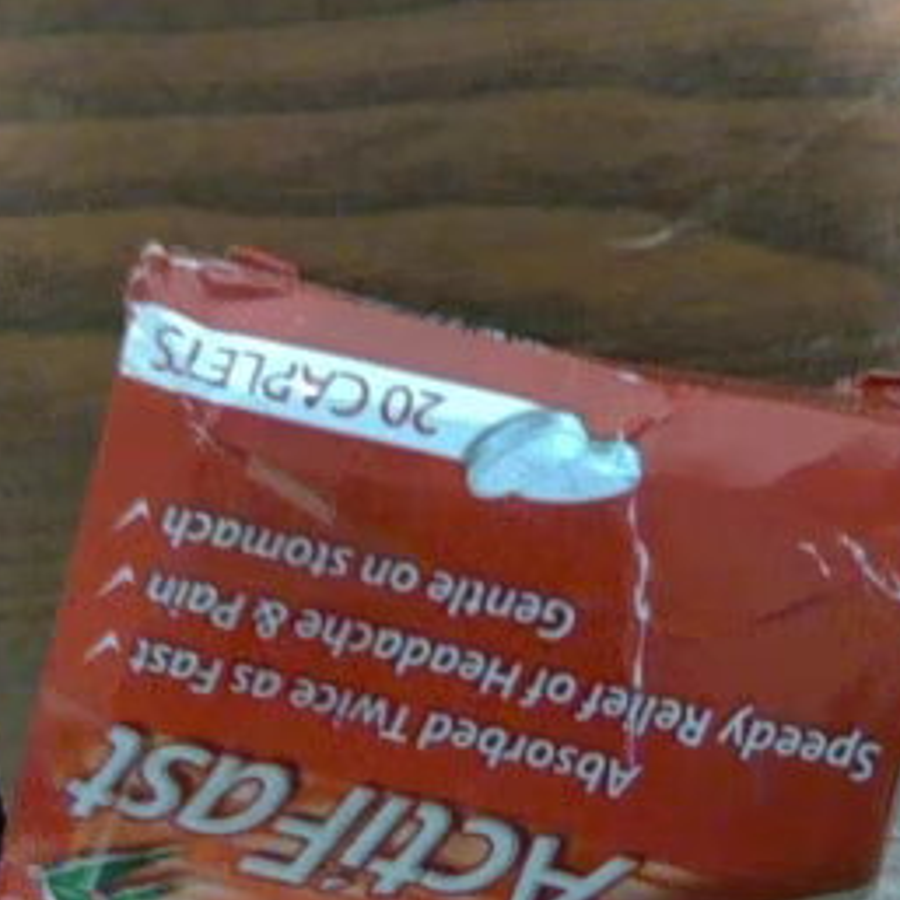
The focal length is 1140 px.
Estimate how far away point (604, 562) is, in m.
0.080
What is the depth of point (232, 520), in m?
0.081
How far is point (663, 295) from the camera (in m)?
0.119
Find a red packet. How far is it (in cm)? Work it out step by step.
Pixel: (516, 600)
Edge pixels: (61, 616), (896, 778)
Span in pixels = sqrt((896 - 61)^2 + (778 - 616)^2) = 851 px
Physical span ≈ 6.1 cm
Distance = focal length * physical span / span in pixels = 1140 * 6.1 / 851 = 8.2 cm
